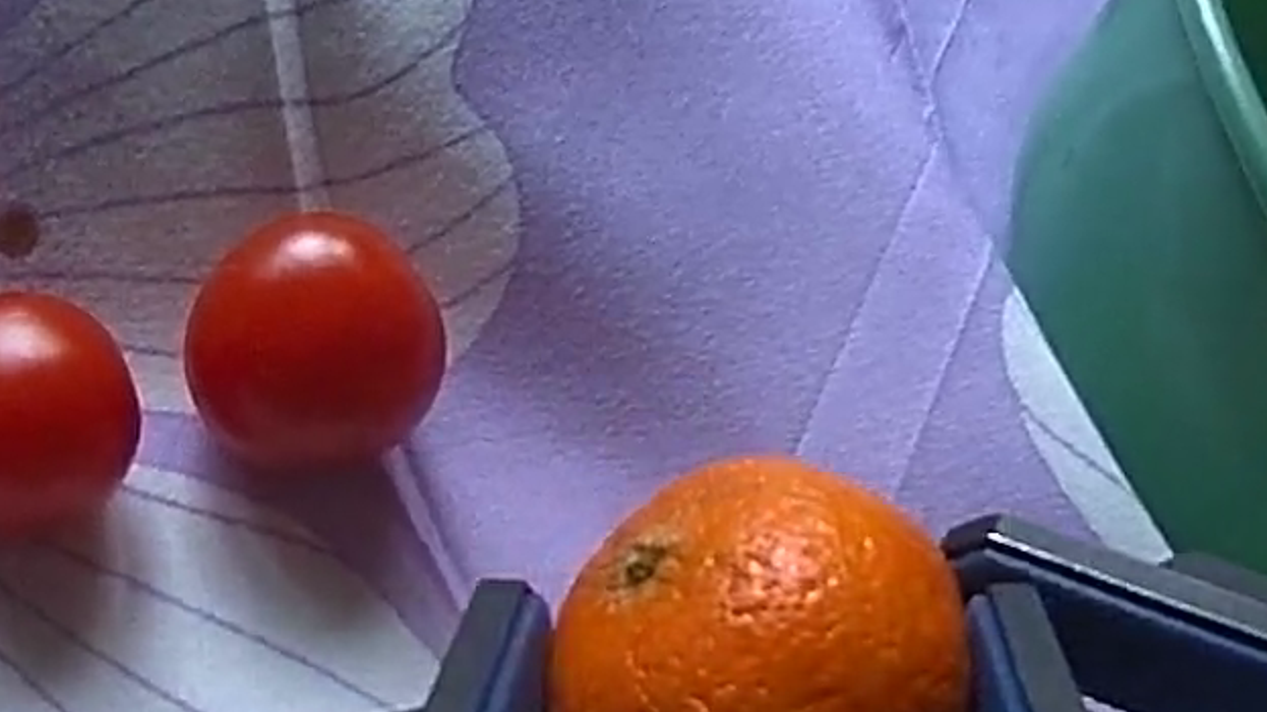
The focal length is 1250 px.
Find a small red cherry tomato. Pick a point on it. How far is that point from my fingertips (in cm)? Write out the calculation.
Where the fingertips would meet: at (773, 632), depth ≈ 13.1 cm
Small red cherry tomato: at (312, 346), depth ≈ 13.7 cm
Forward = object depth - fingertip depth = 13.7 - 13.1 = 0.6 cm
Right of the fingertips ≈ -5.3 cm
Down from the fingertips ≈ -3.0 cm
Distance = √(forward² + right² + down²) = √(0.6² + (-5.3)² + (-3.0)²) = 6.1 cm
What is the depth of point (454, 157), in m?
0.17
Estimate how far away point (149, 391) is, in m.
0.14
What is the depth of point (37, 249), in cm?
13.7
